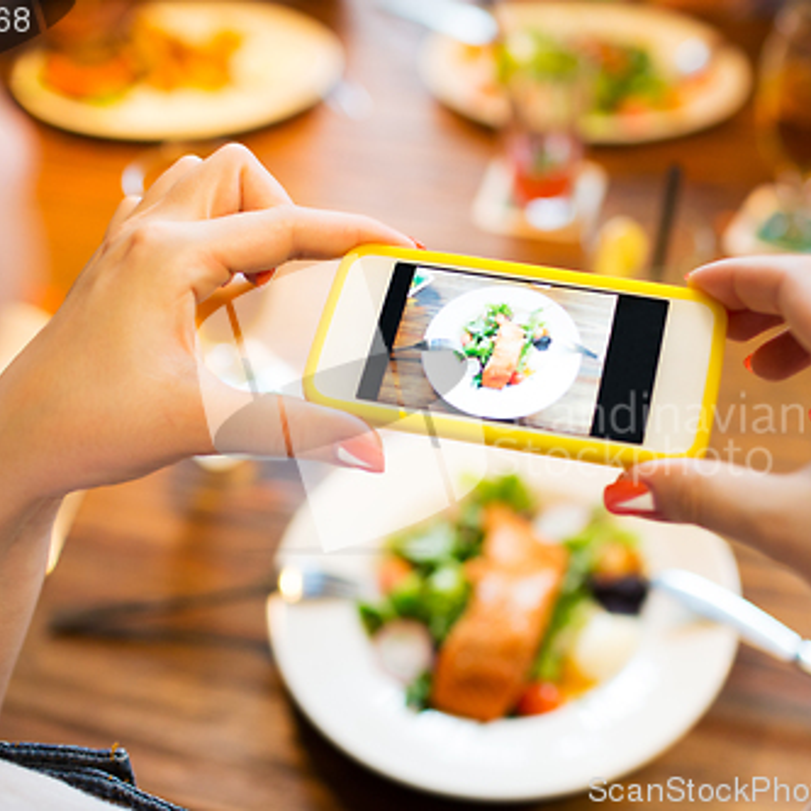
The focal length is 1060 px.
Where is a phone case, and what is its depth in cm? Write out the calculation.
Location: (493, 427)
Opposite edges: (312, 349), (717, 388)
Size in the image = √((717 - 312)² + (388 - 349)²) = 407 px
Physical size ≈ 11.7 cm
Distance = focal length × physical size / size in the image = 1060 × 11.7 / 407 = 30.5 cm
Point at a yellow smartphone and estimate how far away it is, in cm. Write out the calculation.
Location: (519, 354)
Opposite edges: (320, 330), (719, 378)
Size in the image = √((719 - 320)² + (378 - 330)²) = 402 px
Physical size ≈ 11.9 cm
Distance = focal length × physical size / size in the image = 1060 × 11.9 / 402 = 31.4 cm
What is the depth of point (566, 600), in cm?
42.0
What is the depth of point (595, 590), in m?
0.417
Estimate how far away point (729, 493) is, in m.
0.264
